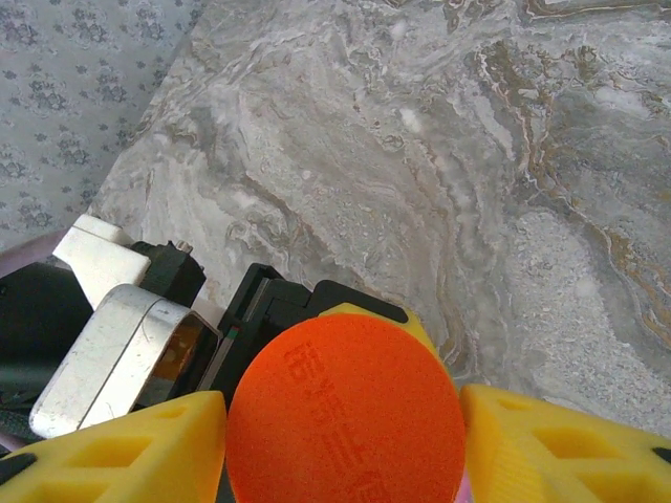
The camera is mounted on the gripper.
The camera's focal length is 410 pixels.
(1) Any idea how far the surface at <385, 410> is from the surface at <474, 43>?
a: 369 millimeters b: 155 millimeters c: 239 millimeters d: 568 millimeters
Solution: a
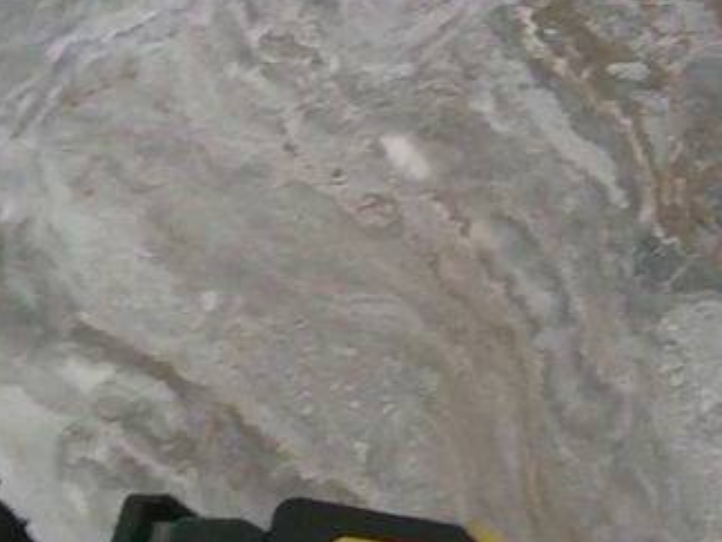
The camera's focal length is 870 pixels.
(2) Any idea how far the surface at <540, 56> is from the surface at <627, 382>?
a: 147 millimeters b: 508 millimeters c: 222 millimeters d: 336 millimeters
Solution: a
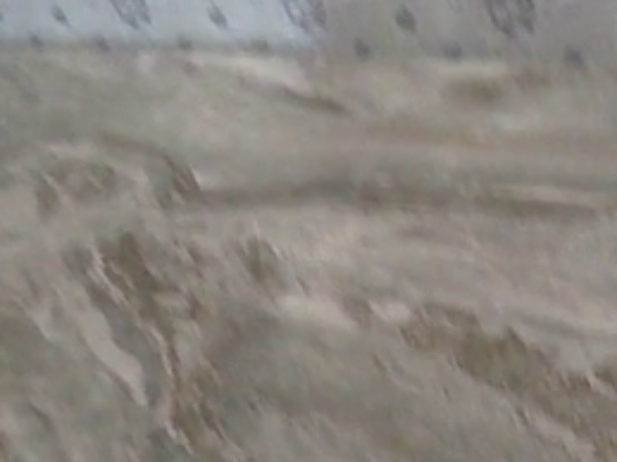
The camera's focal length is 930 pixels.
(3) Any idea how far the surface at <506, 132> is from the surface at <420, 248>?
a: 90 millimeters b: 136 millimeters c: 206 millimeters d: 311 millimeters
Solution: a
